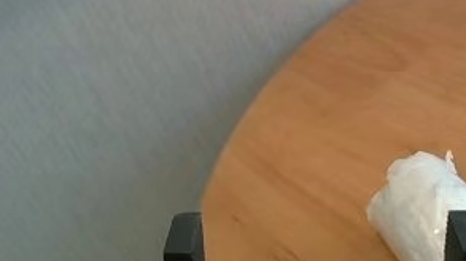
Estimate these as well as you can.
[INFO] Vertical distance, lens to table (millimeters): 255
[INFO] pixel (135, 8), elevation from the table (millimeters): 86
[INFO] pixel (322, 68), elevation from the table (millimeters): 0
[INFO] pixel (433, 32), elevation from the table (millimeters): 0
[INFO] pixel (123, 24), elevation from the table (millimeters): 79
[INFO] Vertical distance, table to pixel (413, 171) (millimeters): 45
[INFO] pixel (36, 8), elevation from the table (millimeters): 122
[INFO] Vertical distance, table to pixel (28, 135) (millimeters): 33
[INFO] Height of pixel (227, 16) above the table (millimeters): 42
